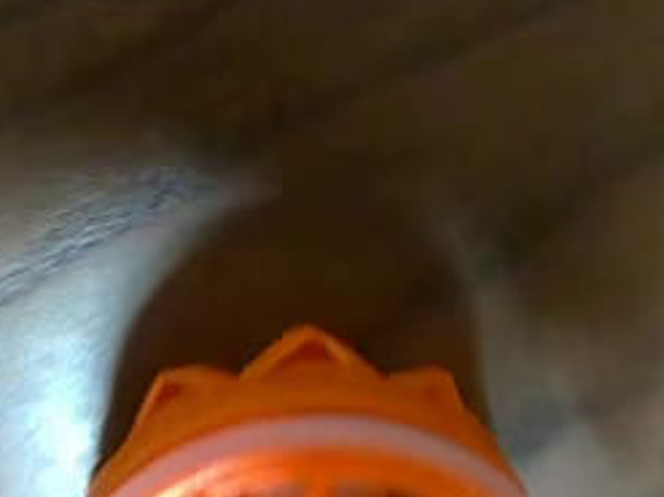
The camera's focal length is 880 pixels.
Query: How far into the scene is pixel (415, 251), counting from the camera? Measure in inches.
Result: ~4 inches
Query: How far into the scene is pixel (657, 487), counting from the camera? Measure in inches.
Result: ~4 inches
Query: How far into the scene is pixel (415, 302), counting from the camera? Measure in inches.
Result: ~4 inches
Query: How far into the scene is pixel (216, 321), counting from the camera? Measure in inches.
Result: ~4 inches
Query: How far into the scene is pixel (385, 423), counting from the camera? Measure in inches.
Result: ~3 inches
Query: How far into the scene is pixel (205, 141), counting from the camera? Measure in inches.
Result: ~3 inches
